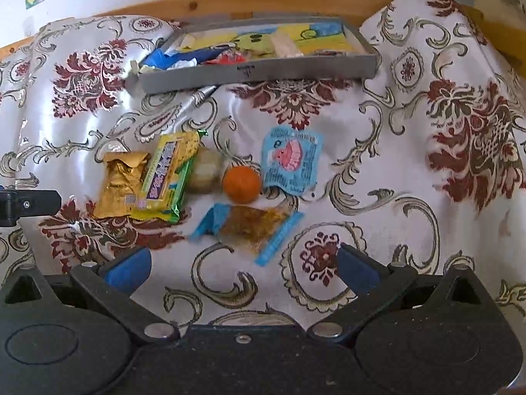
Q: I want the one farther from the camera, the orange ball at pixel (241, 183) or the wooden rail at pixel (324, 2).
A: The wooden rail.
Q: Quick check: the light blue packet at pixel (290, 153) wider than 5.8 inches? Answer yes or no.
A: No.
